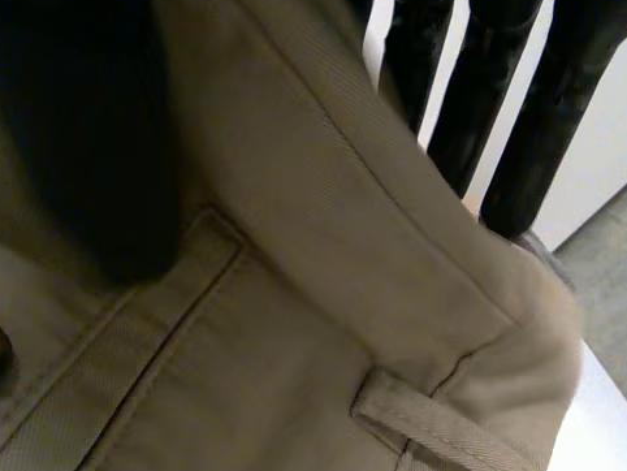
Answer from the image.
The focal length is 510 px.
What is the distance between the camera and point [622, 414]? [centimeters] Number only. 49.6
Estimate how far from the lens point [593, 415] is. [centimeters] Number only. 43.4
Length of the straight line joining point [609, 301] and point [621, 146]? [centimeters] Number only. 20.3
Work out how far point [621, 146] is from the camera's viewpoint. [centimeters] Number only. 65.0
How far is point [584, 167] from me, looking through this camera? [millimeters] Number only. 661
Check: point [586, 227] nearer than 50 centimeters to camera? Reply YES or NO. NO
